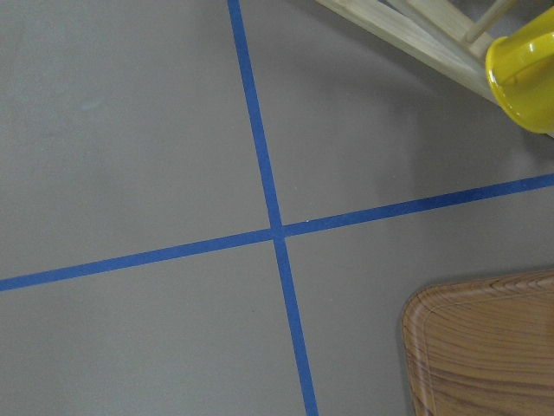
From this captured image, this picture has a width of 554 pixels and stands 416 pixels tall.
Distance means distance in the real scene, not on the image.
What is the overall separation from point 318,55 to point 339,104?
1.83 inches

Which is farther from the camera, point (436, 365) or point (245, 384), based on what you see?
point (245, 384)

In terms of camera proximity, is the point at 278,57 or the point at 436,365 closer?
the point at 436,365

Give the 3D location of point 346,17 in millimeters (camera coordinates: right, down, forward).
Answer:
(59, -162, 340)

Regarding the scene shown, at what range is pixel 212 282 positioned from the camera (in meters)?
0.346

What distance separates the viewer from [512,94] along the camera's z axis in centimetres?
26.3

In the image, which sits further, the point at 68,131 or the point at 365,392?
the point at 68,131

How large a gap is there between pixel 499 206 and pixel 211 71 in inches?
10.60

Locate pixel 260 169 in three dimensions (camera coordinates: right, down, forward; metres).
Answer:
(-0.014, -0.035, 0.346)

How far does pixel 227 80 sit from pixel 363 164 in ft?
0.455

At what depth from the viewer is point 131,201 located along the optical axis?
0.352 m

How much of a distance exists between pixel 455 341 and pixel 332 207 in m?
0.144

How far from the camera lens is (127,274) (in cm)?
35.1

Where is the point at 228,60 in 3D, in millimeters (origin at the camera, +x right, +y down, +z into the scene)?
(-43, -130, 350)

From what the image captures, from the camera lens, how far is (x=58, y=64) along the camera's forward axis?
36.0cm

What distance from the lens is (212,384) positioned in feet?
1.127

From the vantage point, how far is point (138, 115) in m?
0.354

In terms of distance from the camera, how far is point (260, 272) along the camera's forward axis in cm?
34.4

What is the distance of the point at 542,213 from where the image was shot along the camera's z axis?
330mm

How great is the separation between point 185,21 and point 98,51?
0.083m

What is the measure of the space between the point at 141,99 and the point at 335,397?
0.306 metres
